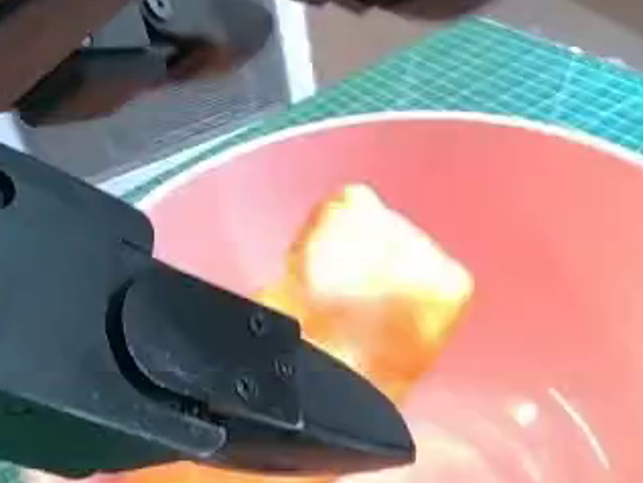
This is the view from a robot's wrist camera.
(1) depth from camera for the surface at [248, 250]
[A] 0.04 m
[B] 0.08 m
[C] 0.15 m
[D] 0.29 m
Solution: D
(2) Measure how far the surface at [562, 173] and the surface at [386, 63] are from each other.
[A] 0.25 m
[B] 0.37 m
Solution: A
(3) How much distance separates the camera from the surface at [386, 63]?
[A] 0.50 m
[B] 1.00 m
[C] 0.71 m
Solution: A
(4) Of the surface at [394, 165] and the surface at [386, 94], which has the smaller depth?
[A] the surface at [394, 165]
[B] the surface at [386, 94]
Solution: A
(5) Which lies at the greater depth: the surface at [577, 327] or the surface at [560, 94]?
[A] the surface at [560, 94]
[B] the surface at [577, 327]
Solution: A
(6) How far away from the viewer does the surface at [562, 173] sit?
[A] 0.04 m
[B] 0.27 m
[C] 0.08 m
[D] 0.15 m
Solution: B
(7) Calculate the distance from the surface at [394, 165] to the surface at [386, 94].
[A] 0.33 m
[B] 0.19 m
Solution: B
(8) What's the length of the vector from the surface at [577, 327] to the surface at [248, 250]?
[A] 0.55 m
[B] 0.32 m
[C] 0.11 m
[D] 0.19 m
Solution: C
